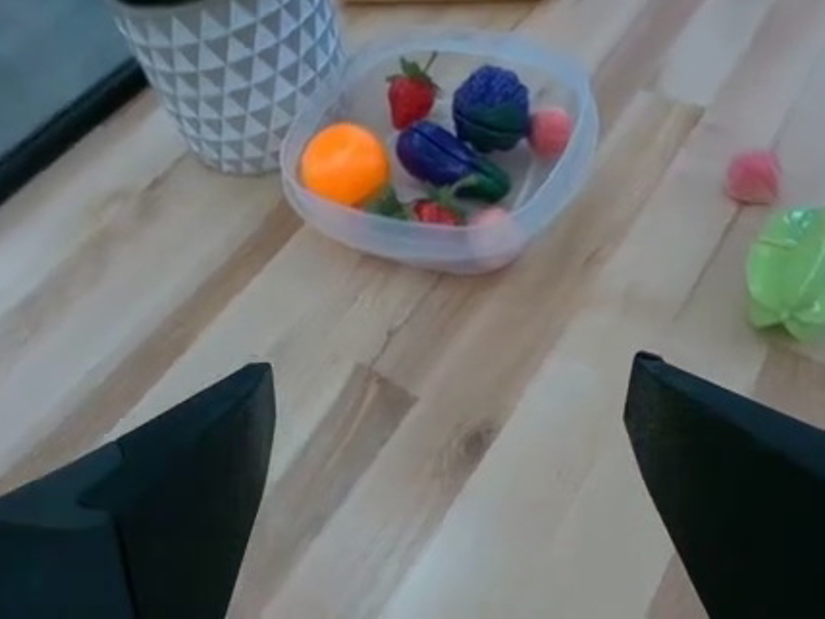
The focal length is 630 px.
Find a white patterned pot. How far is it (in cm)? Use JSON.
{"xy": [238, 51], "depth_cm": 36.0}
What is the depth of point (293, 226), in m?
0.404
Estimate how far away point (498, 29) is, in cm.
48.6
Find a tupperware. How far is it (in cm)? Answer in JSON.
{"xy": [473, 249], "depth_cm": 31.6}
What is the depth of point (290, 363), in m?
0.344
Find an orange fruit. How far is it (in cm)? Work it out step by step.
Pixel: (345, 164)
Edge pixels: (301, 164), (388, 164)
Apparent size = 388 − 301 = 87 px
Real size ≈ 5.0 cm
Distance = focal length × real size / apparent size = 630 × 5.0 / 87 = 36.2 cm
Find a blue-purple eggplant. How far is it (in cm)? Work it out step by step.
Pixel: (440, 159)
Edge pixels: (403, 133), (497, 202)
Apparent size = √((497 − 403)² + (202 − 133)²) = 117 px
Real size ≈ 7.2 cm
Distance = focal length × real size / apparent size = 630 × 7.2 / 117 = 38.8 cm
